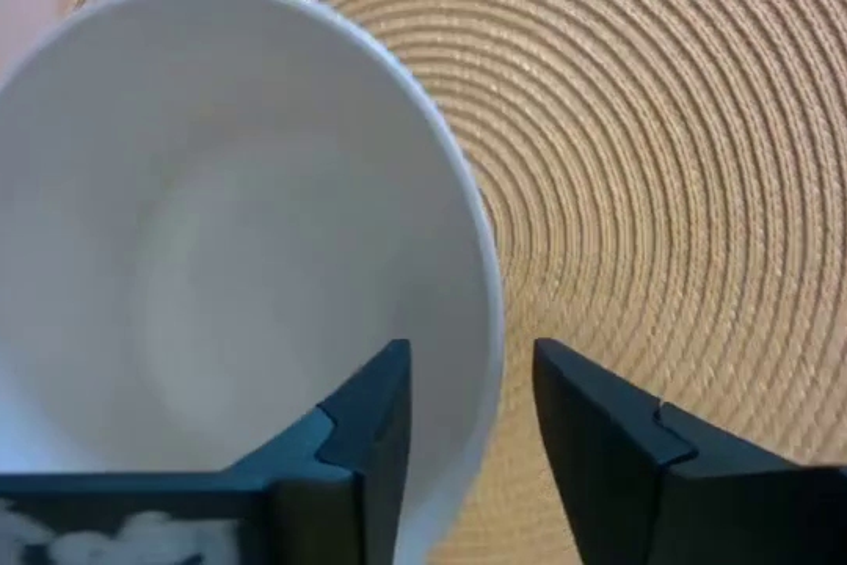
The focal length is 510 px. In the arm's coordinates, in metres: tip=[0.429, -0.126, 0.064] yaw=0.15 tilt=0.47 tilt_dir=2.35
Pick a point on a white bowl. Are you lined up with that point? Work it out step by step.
White bowl: at (215, 226)
Going straight down, the gripper lands at: (485, 366)
Offset right in the picture: about -0.113 m
Offset up in the picture: about 0.040 m
Picture right, in the arm's axes = (cos(yaw), sin(yaw)) = (cos(0.15), sin(0.15)) = (0.989, 0.149)
Picture up, in the arm's axes = (-sin(yaw), cos(yaw)) = (-0.149, 0.989)
Move = offset right * picture right + offset up * picture up = -0.113 * (0.989, 0.149) + 0.040 * (-0.149, 0.989) = (-0.118, 0.023) m
New position = tip + move = (0.429, -0.126) + (-0.118, 0.023) = (0.311, -0.103) m
Length of the move = sqrt((-0.118)^2 + 0.023^2) = 0.120 m
Lined up (within 0.02 m)? 0.120 >= 0.02, so no
